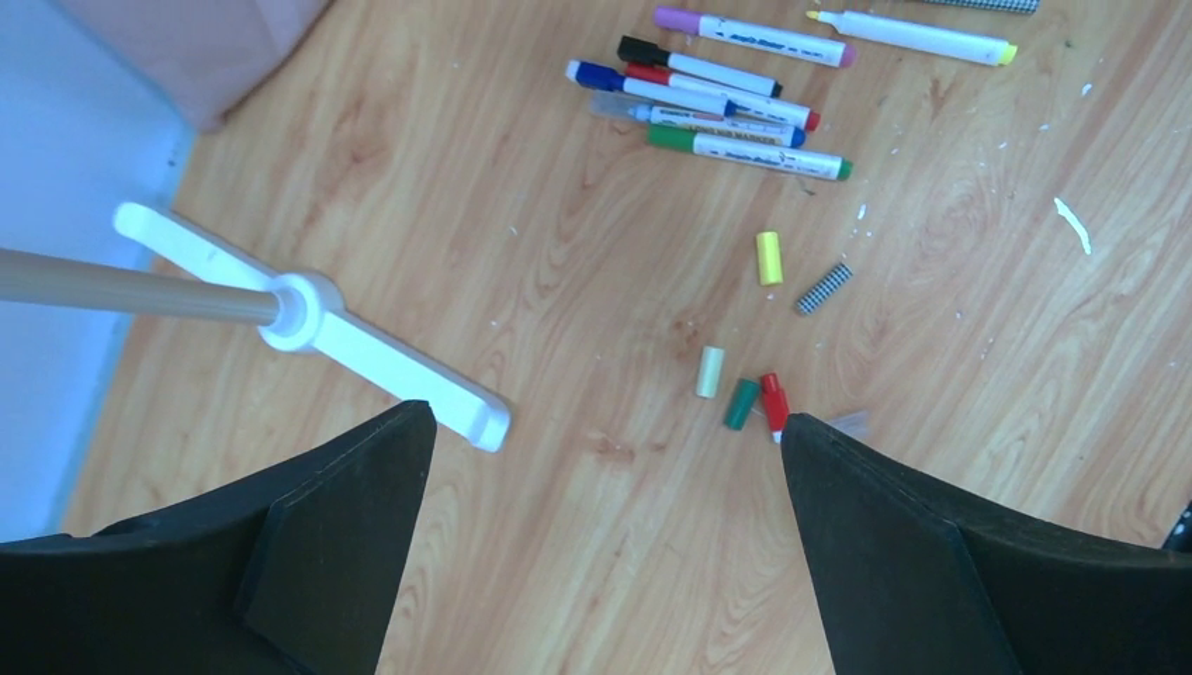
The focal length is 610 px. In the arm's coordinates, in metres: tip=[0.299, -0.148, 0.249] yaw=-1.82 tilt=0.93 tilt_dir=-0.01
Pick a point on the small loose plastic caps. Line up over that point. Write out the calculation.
Small loose plastic caps: at (769, 258)
Where the gripper would land: (724, 381)
Gap right in the image: about 0.027 m
Gap up in the image: about 0.074 m
Image right, in the arm's axes = (cos(yaw), sin(yaw)) = (cos(-1.82), sin(-1.82)) = (-0.247, -0.969)
Image up, in the arm's axes = (-sin(yaw), cos(yaw)) = (0.969, -0.247)
Move = gap right * image right + gap up * image up = 0.027 * (-0.247, -0.969) + 0.074 * (0.969, -0.247) = (0.065, -0.044) m
New position = tip + move = (0.299, -0.148) + (0.065, -0.044) = (0.364, -0.192) m
Distance to move = sqrt(0.065^2 + (-0.044)^2) = 0.078 m
Lined up already (within 0.02 m)? 0.078 >= 0.02, so no
